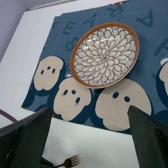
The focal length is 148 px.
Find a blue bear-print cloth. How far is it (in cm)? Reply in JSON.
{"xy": [150, 37], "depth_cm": 39.1}
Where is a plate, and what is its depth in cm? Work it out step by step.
Location: (104, 55)
Edge pixels: (78, 82), (131, 28)
Apparent span = √((131 - 78)² + (82 - 28)²) = 76 px
True span ≈ 20.2 cm
Distance from the camera = focal length · true span / apparent span = 148 · 20.2 / 76 = 39.3 cm
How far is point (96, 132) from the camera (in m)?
0.371
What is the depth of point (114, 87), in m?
0.390
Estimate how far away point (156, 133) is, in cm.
8.3
